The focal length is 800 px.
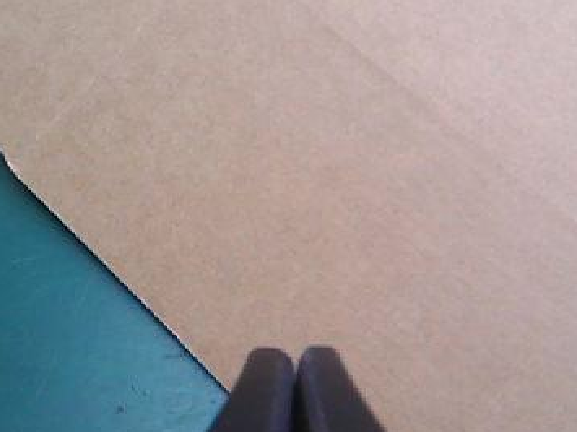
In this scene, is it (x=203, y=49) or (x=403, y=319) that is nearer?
(x=403, y=319)

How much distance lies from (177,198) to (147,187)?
0.037 feet

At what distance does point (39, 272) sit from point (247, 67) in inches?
3.76

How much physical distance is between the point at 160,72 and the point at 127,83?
0.012 meters

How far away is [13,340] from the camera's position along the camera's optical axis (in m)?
0.239

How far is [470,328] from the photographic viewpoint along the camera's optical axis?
0.236 metres

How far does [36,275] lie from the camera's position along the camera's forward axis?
0.249 meters

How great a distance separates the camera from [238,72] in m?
0.271

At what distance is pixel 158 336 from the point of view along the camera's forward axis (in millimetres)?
241

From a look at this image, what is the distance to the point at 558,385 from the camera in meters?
0.228

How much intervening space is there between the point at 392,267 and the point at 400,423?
0.046 meters

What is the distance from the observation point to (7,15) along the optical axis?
0.290 metres

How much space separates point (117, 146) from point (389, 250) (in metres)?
0.096

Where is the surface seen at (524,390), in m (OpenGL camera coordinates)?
(0.066, -0.049, -0.228)

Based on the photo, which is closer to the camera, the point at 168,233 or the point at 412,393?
the point at 412,393

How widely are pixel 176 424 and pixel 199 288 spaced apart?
4.1 cm

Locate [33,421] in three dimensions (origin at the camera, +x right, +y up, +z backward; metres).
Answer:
(-0.072, -0.058, -0.229)

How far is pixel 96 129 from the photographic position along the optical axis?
0.270 meters

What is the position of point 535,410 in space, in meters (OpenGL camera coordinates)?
(0.069, -0.054, -0.226)

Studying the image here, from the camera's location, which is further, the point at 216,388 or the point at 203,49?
the point at 203,49

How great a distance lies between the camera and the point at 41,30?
0.939 ft
